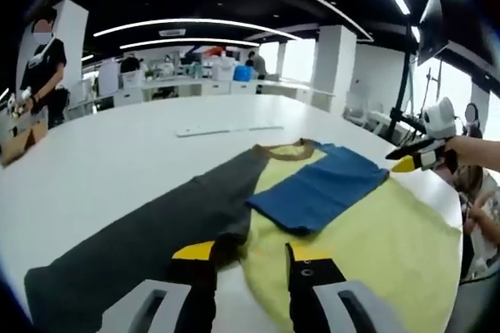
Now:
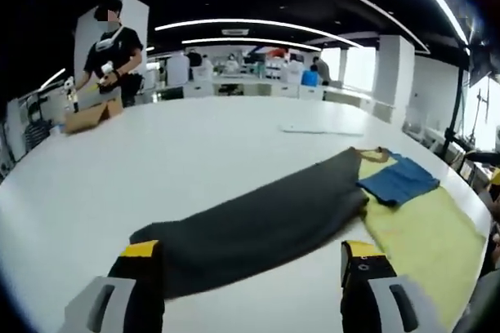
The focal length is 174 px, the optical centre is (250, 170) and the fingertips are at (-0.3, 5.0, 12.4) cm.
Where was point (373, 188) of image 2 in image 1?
[272, 207]
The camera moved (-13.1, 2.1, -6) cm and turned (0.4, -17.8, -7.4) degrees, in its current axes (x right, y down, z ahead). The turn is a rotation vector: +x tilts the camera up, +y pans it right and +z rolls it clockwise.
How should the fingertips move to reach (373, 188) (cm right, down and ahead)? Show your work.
Match in image 1: (272, 207)
Lens distortion: too large to triangulate
Depth by eye ≈ 24.0 cm
Right of the camera ≈ 21.0 cm
Down from the camera ≈ 3.1 cm
From the fingertips = (right, down, depth) - fingertips = (21.0, 3.1, 24.0) - (-0.3, 5.0, 12.4) = (21.3, -1.9, 11.6) cm
Would the fingertips close on that exact spot? no
